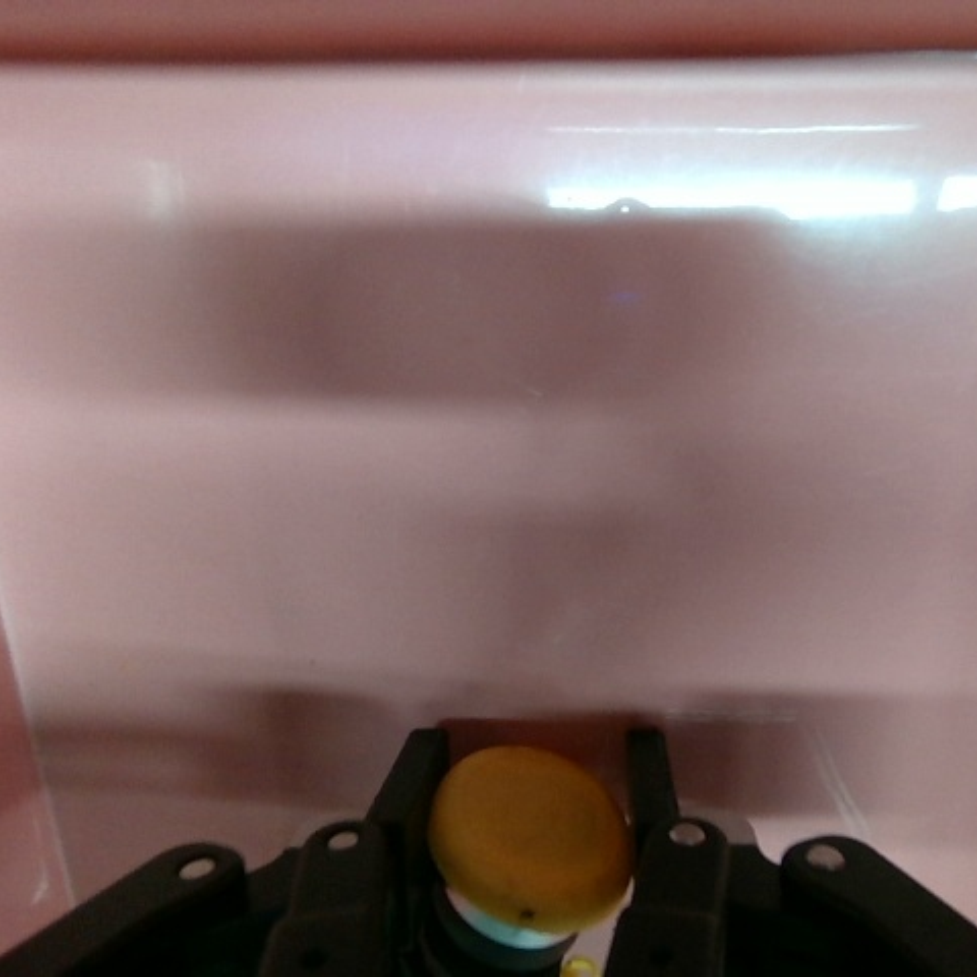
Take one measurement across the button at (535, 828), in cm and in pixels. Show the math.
Actual size ≈ 3.1 cm
Edges: (504, 923), (560, 755)
Size in pixels = sqrt((560 - 504)^2 + (923 - 755)^2) = 177 px
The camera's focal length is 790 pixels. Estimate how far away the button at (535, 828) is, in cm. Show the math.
Distance from the camera = focal length * actual size / size in pixels = 790 * 3.1 / 177 = 13.8 cm
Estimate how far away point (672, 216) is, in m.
0.126
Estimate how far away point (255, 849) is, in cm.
17.3
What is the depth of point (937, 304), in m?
0.127
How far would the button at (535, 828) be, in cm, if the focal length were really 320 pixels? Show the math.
Distance from the camera = focal length * actual size / size in pixels = 320 * 3.1 / 177 = 5.6 cm
